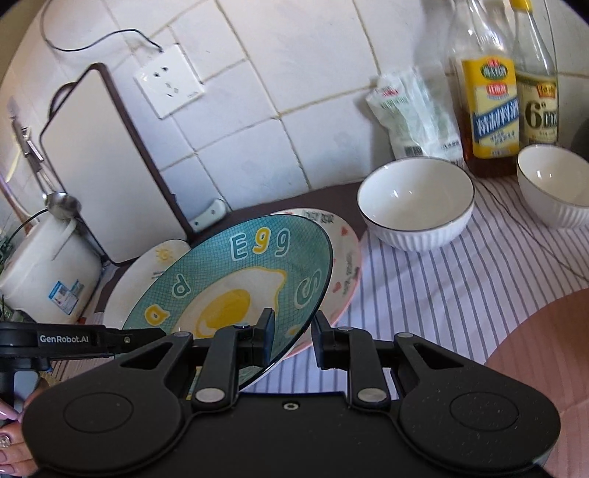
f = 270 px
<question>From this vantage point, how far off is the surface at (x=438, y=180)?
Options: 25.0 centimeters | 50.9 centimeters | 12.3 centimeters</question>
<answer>25.0 centimeters</answer>
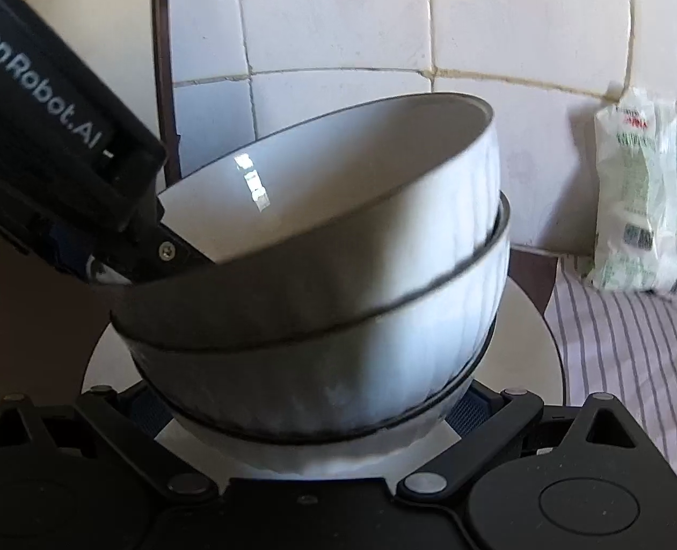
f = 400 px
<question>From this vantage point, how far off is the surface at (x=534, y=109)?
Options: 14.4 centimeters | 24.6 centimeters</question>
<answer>24.6 centimeters</answer>
